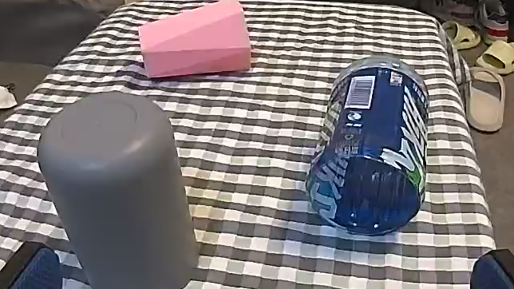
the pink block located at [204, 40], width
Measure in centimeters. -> 6
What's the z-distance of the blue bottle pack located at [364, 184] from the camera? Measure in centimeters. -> 27
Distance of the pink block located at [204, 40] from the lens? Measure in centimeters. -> 43
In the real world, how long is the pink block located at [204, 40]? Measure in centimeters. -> 9
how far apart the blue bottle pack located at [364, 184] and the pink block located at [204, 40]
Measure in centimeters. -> 22
